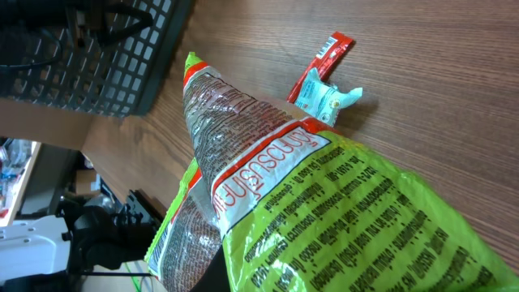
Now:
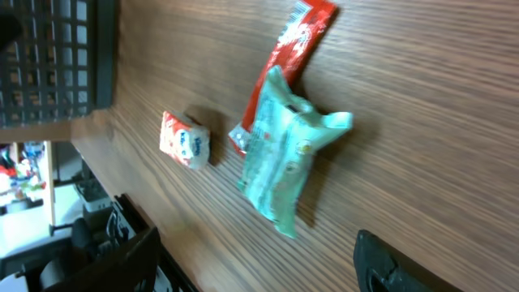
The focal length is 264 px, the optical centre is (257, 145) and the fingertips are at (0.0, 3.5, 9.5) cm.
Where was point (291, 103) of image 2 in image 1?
[325, 84]
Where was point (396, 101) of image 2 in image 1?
[387, 87]
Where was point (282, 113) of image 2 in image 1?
[320, 88]
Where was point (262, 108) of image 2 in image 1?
[304, 88]
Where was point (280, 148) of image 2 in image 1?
[318, 108]
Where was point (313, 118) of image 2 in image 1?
[340, 91]
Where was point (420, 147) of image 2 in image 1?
[401, 110]
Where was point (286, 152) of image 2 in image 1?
[322, 109]
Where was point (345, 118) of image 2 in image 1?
[360, 90]
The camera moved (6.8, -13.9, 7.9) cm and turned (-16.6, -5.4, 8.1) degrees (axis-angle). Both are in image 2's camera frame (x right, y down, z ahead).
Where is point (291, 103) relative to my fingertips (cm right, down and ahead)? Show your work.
Same point in image 1: (325, 84)
Lens distortion: small
Without the rotation = (325, 84) rotated by (16.6, 5.4, -8.1) degrees = (346, -21)
Shift in y = -21 − 103 = -124 px
Pixels from centre = -21 − 145 = -166 px
Depth = (focal length × move down − pixels from centre × move ahead) ÷ shift = (264 × (-13.9) − (-166) × 7.9) ÷ (-124) = (-3669.6 − (-1311.4)) ÷ (-124) = -2358.2 ÷ (-124) = 19.0 cm
Right of the camera = (x − centre x) × depth ÷ focal length = (291 − 257) × 19.0 ÷ 264 = 2.4 cm
Down from the camera = (y − centre y) × depth ÷ focal length = (103 − 145) × 19.0 ÷ 264 = -3.0 cm
Offset = (right, down, depth) − fingertips = (2.4, -3.0, 19.0) − (0.0, 3.5, 9.5) = (2.4, -6.5, 9.5) cm
Is that point where the fingertips would close? no
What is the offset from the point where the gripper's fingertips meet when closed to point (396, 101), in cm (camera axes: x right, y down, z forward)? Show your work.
Same point in image 1: (387, 87)
Lens distortion: small
Without the rotation = (387, 87) rotated by (16.6, 5.4, -8.1) degrees = (422, -32)
Shift in y = -32 − 101 = -133 px
Pixels from centre = -32 − 145 = -177 px
Depth = (focal length × move down − pixels from centre × move ahead) ÷ shift = (264 × (-13.9) − (-177) × 7.9) ÷ (-133) = (-3669.6 − (-1398.3)) ÷ (-133) = -2271.3 ÷ (-133) = 17.1 cm
Right of the camera = (x − centre x) × depth ÷ focal length = (396 − 257) × 17.1 ÷ 264 = 9.0 cm
Down from the camera = (y − centre y) × depth ÷ focal length = (101 − 145) × 17.1 ÷ 264 = -2.9 cm
Offset = (right, down, depth) − fingertips = (9.0, -2.9, 17.1) − (0.0, 3.5, 9.5) = (9.0, -6.4, 7.6) cm
Is that point where the fingertips would close? no
